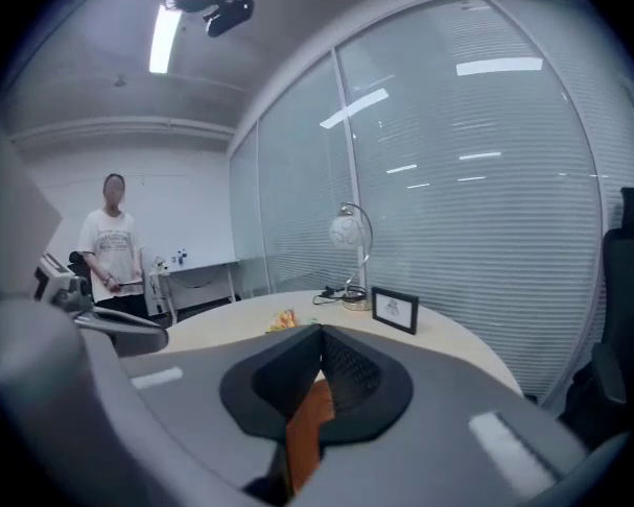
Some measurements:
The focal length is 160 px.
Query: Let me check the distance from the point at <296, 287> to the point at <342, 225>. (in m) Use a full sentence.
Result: Taking depth into account, the point at <296, 287> and the point at <342, 225> are 0.862 m apart.
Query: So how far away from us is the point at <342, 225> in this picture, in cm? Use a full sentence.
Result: Looking through the camera, the point at <342, 225> is about 51.8 cm away.
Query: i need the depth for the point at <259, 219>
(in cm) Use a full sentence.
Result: The distance between the lens and the point at <259, 219> is 155.8 cm.
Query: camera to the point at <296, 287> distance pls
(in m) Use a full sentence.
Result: The point at <296, 287> is at a depth of 1.255 m.
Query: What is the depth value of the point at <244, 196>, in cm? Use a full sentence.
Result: Relative to the camera, the point at <244, 196> sits at a depth of 177.1 cm.
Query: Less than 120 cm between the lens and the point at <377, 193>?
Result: yes
